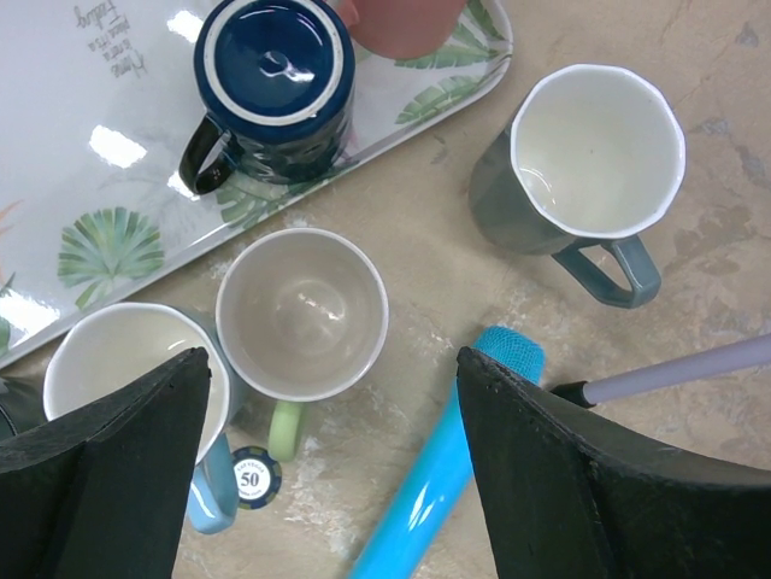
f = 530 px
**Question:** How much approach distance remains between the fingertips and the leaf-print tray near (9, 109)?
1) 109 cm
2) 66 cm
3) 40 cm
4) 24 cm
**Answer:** 4

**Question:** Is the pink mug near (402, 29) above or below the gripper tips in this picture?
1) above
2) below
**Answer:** 1

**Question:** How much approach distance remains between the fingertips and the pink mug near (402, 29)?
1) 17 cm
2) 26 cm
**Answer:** 2

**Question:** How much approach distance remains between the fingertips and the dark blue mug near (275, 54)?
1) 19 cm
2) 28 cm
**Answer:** 1

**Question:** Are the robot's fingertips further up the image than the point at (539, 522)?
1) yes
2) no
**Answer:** 1

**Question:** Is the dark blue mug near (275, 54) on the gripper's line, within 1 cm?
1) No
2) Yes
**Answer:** 1

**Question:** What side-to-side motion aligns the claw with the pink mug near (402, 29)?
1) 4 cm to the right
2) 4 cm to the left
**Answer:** 1

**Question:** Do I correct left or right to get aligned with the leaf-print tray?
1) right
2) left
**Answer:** 2

